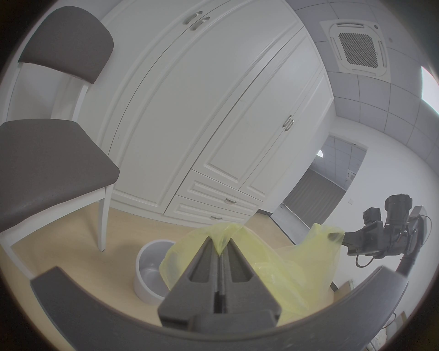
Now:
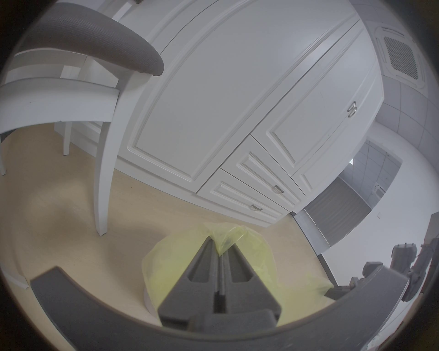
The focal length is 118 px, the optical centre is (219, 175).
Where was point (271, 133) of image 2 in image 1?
[208, 164]
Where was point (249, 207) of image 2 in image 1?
[210, 218]
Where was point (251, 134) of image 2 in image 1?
[192, 168]
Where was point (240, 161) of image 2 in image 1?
[189, 188]
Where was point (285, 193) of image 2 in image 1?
[238, 203]
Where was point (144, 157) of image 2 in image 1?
[121, 194]
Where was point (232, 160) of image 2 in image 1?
[183, 187]
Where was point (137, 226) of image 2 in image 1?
[124, 243]
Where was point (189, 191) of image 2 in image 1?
[158, 213]
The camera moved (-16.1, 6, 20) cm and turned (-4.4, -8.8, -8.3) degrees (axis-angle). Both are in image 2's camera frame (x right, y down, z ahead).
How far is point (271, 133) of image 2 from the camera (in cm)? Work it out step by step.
In image 1: (208, 164)
Lens distortion: too large to triangulate
Depth ≈ 44.5 cm
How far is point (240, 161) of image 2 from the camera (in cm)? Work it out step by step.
In image 1: (189, 188)
Lens distortion: small
With the camera's turn undone = (189, 188) rotated by (4.4, 8.8, 8.3) degrees = (207, 176)
Disparity in x = 207 - 240 = -33 px
Pixels from centre = 207 - 219 = -12 px
Depth = (focal length * move right - pixels from centre * move ahead) / disparity = (118 * (-16.1) - (-12) * 20) / (-33) = (-1899.8 - (-240)) / (-33) = -1659.8 / (-33) = 50.3 cm
